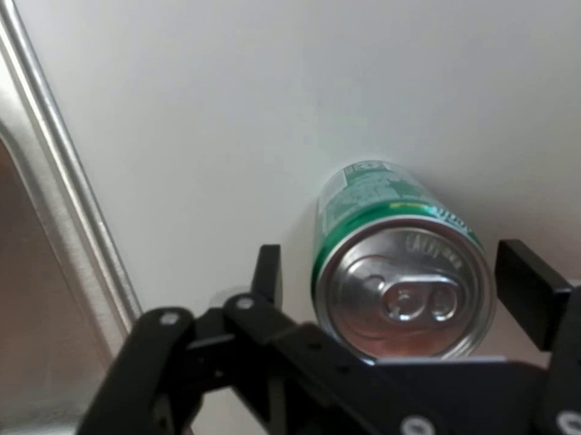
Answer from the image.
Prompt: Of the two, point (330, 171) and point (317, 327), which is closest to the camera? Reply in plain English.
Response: The nearer one is point (317, 327).

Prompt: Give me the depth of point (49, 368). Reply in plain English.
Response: Around 26 cm.

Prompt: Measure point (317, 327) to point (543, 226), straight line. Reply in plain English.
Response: My estimate is 18 cm.

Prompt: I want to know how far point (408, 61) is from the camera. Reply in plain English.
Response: Roughly 21 cm.

